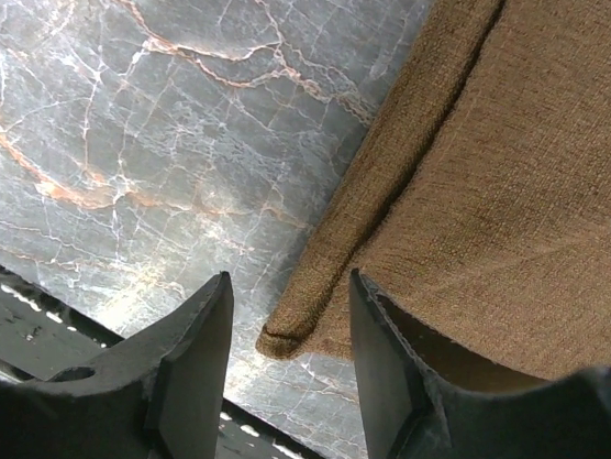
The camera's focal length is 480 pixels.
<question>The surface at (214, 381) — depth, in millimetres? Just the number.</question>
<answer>108</answer>
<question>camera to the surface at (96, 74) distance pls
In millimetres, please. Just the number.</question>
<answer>146</answer>
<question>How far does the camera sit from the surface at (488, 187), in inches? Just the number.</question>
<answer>6</answer>
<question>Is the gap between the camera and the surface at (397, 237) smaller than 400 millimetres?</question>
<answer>yep</answer>
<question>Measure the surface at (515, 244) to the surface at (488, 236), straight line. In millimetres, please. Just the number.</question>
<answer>11</answer>
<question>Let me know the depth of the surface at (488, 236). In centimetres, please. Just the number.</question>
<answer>17</answer>
